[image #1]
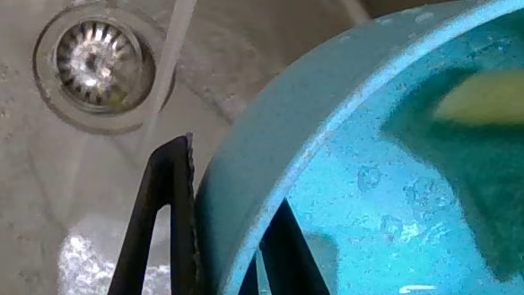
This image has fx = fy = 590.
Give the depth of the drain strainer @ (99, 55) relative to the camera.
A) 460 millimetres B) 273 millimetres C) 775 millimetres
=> A
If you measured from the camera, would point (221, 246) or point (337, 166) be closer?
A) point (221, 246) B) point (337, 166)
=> A
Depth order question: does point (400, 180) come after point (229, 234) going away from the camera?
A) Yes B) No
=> A
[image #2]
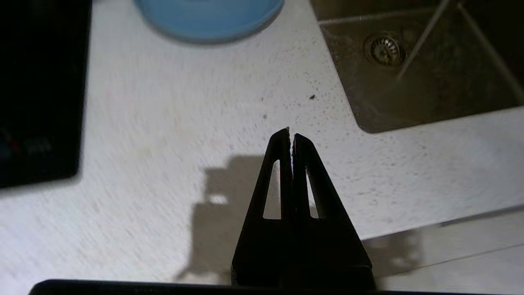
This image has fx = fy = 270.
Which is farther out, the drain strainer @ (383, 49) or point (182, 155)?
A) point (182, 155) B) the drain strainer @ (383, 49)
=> B
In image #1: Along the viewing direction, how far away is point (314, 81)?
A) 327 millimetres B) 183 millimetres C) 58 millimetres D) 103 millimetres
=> D
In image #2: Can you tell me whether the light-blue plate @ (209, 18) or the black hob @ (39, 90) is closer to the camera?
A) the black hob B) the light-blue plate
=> A
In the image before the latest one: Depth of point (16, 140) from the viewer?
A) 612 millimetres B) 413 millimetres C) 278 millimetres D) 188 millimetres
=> B
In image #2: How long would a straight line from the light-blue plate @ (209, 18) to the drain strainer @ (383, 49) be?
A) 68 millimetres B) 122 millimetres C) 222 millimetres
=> C
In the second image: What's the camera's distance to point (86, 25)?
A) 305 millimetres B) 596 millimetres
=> A
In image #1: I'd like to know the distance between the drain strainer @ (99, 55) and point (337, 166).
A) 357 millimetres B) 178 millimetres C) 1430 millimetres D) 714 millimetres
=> A
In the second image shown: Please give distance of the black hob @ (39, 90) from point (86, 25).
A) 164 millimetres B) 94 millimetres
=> B
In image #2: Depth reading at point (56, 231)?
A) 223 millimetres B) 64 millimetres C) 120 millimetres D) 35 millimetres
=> A
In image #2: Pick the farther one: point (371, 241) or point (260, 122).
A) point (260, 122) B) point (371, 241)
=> A
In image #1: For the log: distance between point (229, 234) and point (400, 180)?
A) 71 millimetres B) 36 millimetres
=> A
